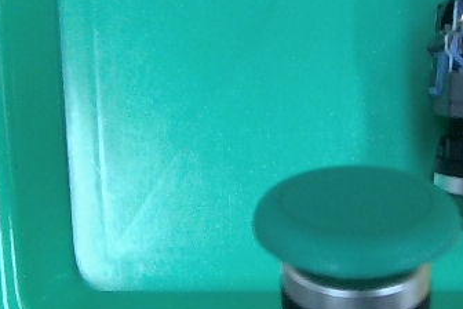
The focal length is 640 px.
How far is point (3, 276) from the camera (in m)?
0.23
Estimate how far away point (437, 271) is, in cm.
25.5
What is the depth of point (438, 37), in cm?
22.3
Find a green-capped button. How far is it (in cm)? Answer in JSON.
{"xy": [341, 222], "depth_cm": 12.3}
